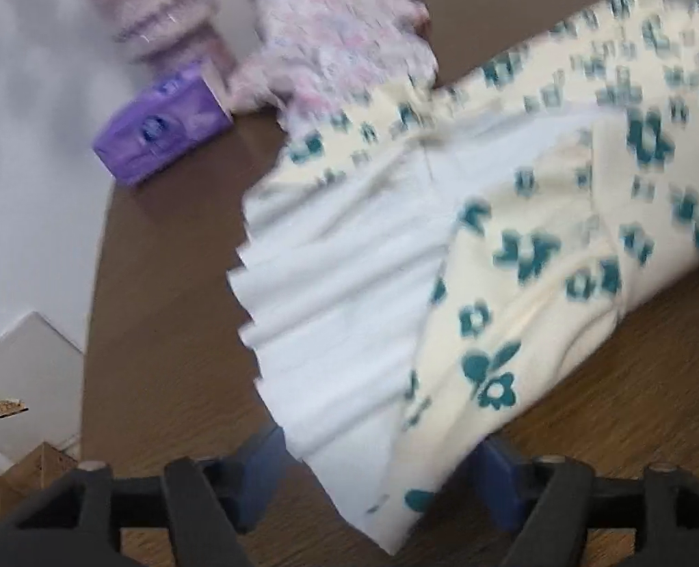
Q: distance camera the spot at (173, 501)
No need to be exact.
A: 0.08 metres
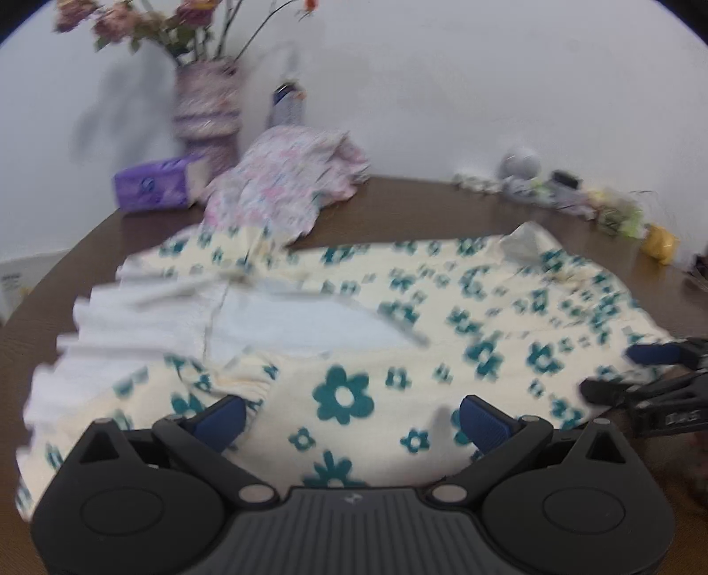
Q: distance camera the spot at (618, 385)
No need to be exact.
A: 0.16 metres
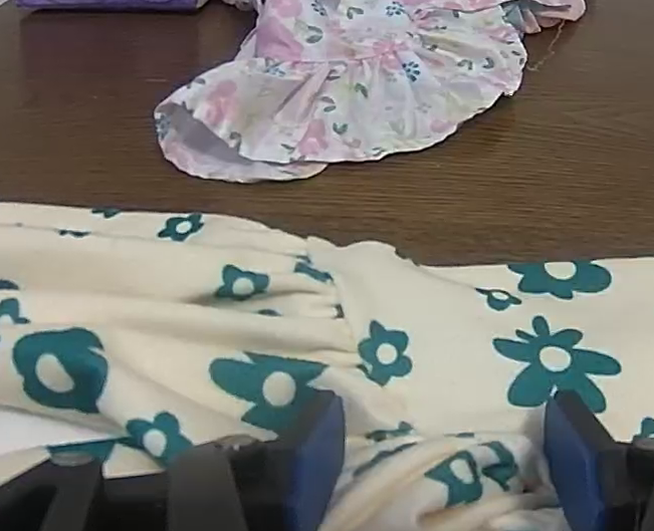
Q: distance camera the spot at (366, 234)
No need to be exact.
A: 0.25 metres
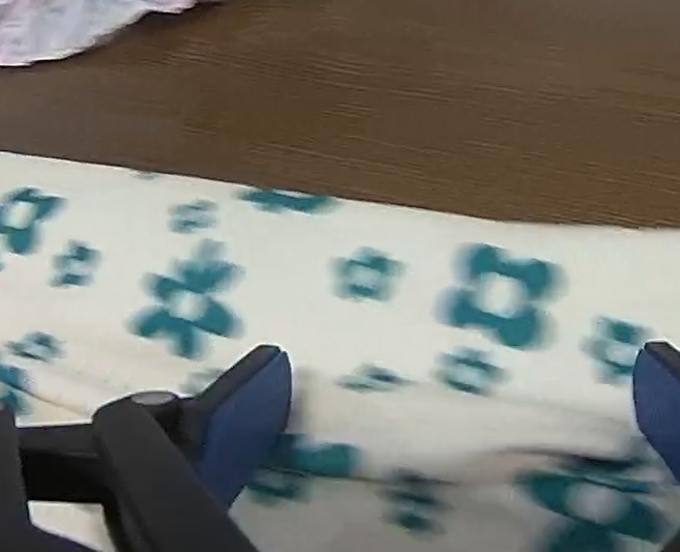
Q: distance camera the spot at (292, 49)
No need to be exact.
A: 0.34 metres
